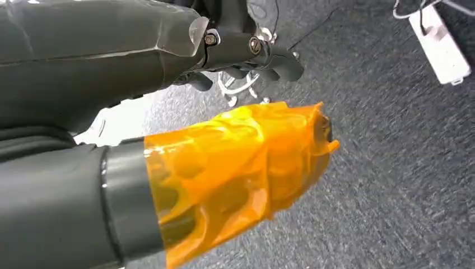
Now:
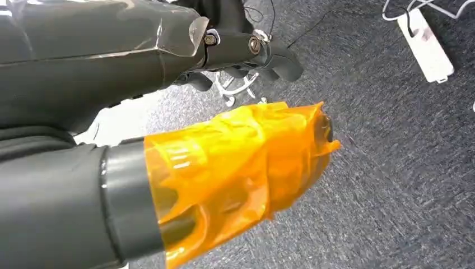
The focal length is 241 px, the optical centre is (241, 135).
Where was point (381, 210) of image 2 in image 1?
[385, 220]
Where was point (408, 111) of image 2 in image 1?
[418, 115]
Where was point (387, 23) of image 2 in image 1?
[398, 21]
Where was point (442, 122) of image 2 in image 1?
[455, 127]
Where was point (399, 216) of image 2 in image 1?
[405, 228]
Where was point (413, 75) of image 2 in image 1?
[425, 76]
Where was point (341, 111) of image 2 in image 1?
[346, 113]
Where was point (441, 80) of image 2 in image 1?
[456, 82]
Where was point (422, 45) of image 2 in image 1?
[435, 44]
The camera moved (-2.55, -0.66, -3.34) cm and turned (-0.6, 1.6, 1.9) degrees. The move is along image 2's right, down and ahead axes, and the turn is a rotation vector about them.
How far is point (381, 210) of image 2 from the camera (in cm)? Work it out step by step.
Match in image 1: (385, 220)
Lens distortion: small
Without the rotation = (385, 220) rotated by (0.6, -1.6, -1.9) degrees = (378, 211)
Parallax in x = 378 - 381 = -3 px, too small to triangulate
Estimated depth ≈ 58.9 cm
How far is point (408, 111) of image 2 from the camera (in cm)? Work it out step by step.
Match in image 1: (418, 115)
Lens distortion: small
Without the rotation = (418, 115) rotated by (0.6, -1.6, -1.9) degrees = (407, 107)
Parallax in y = 107 - 111 = -4 px, too small to triangulate
Estimated depth ≈ 61.1 cm
